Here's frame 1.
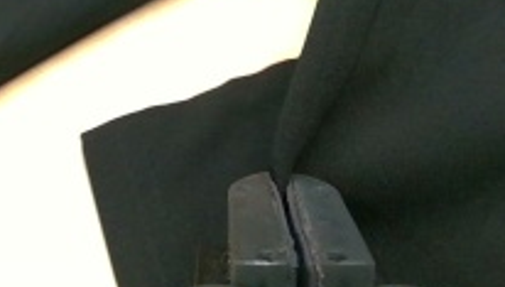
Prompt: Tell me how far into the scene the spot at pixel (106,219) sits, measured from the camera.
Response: 13.8cm.

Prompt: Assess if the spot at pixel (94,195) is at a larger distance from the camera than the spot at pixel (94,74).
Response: No.

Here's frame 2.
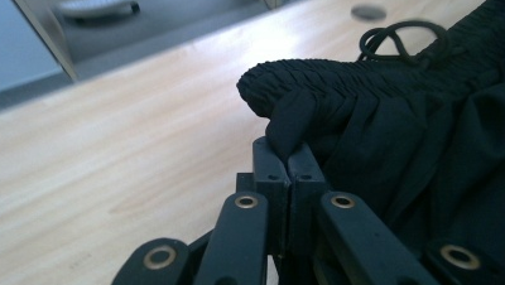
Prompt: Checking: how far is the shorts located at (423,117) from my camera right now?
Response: 16.3cm.

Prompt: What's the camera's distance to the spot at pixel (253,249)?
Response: 5.5cm.

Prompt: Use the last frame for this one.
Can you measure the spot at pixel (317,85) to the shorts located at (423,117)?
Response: 6.7cm.

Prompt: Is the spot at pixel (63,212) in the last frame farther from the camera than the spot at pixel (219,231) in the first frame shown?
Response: Yes.

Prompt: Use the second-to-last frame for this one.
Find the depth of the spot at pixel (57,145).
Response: 15.9cm.

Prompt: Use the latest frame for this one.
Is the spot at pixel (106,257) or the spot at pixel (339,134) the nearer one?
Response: The spot at pixel (339,134).

